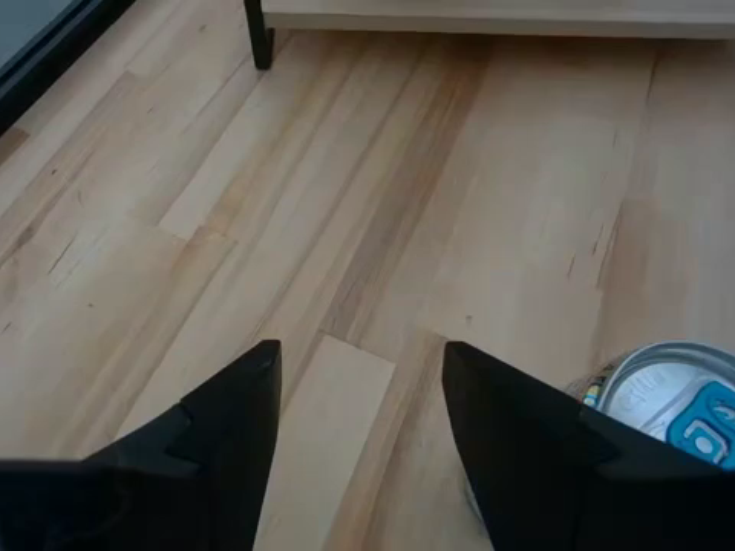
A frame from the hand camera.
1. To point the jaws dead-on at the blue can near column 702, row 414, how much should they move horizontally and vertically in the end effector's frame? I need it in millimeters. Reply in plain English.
Slide 79 millimeters right and 13 millimeters down.
